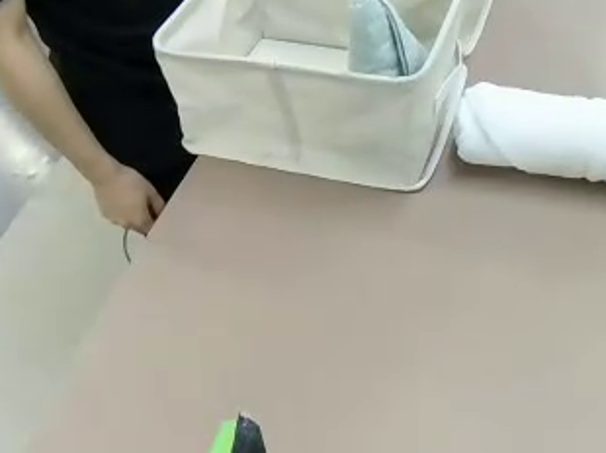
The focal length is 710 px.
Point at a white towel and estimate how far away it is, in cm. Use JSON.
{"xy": [540, 133], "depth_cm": 66.2}
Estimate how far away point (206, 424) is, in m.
0.551
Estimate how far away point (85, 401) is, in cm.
56.3
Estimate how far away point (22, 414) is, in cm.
148.3
